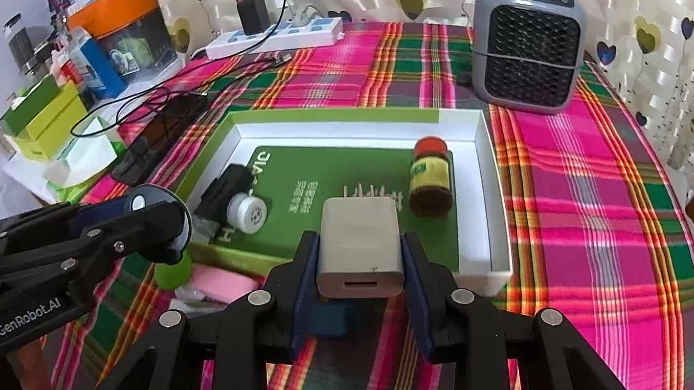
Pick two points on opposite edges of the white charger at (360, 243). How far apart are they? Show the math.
Real size ≈ 3.1 cm
Endpoints: (319, 243), (400, 243)
Apparent size = 400 − 319 = 81 px
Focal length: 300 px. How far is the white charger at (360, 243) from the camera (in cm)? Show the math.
Distance from the camera = focal length × real size ÷ apparent size = 300 × 3.1 ÷ 81 = 11.5 cm
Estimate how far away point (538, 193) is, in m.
0.21
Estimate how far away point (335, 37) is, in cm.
45.6
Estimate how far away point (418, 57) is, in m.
0.39
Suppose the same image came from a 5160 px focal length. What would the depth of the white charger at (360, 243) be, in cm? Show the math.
Distance from the camera = focal length × real size ÷ apparent size = 5160 × 3.1 ÷ 81 = 197.5 cm
